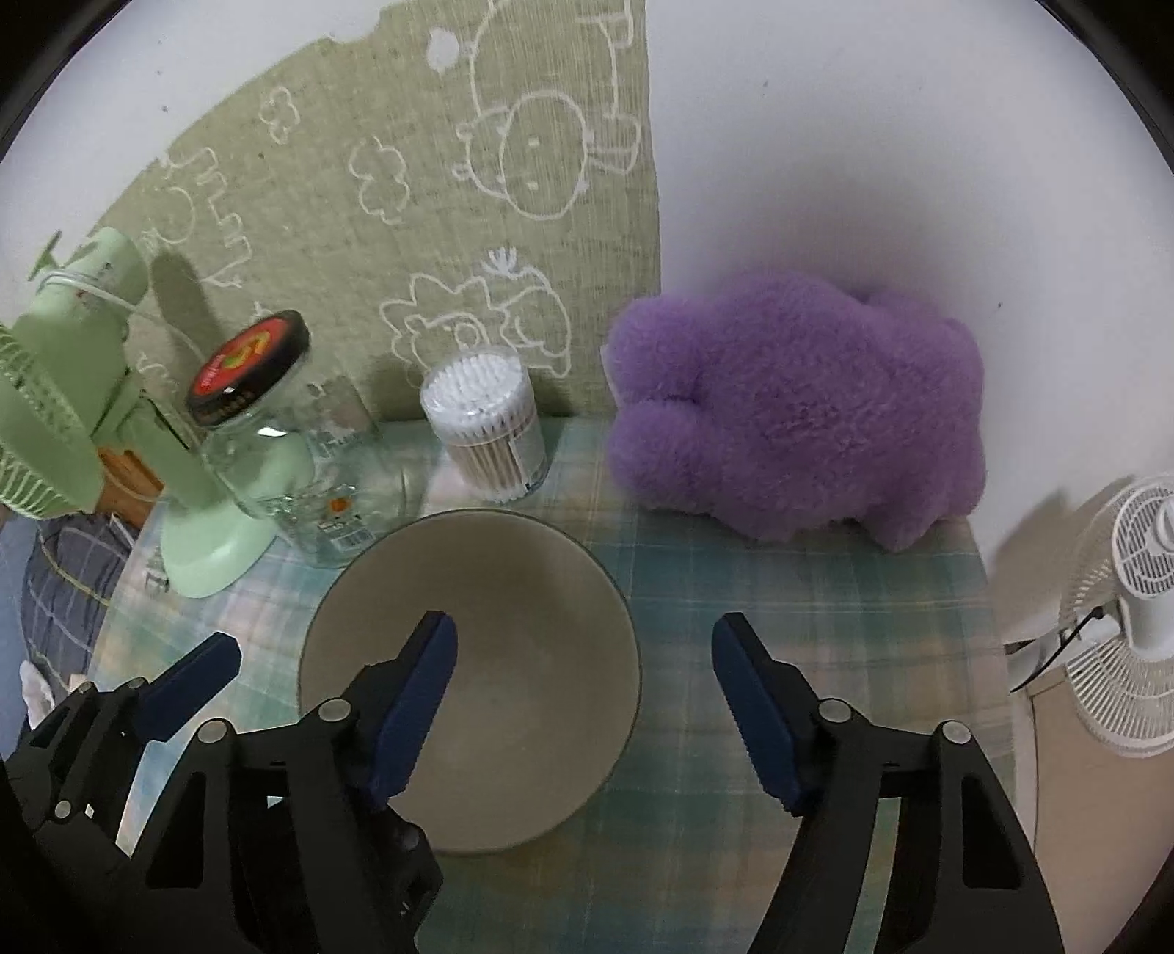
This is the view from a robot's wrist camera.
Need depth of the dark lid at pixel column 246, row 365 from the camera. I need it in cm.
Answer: Approximately 14.6cm.
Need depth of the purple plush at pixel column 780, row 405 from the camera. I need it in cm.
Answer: Approximately 18.1cm.
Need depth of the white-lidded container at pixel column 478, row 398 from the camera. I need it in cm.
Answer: Approximately 21.3cm.
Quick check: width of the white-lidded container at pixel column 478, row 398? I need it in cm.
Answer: About 5.0cm across.
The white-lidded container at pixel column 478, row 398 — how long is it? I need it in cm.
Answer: Looks like 8.7cm.
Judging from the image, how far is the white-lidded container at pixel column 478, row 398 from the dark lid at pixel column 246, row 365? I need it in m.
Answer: approx 0.113m
